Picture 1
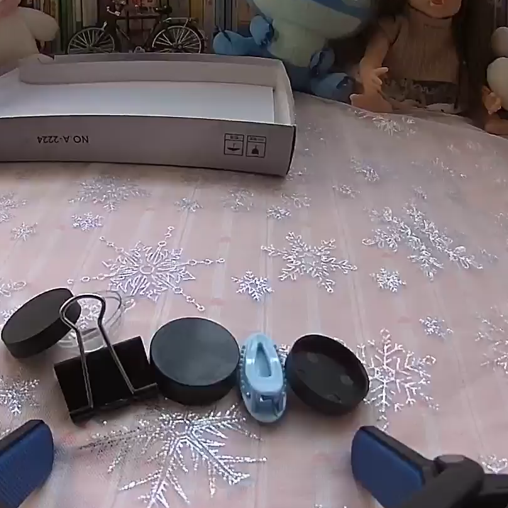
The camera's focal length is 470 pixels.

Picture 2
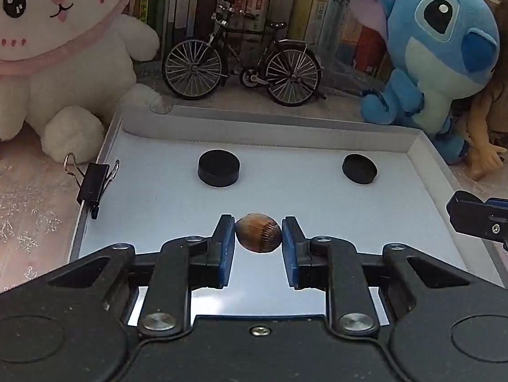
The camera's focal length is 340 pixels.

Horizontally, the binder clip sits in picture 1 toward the left.
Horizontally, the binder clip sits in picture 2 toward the left.
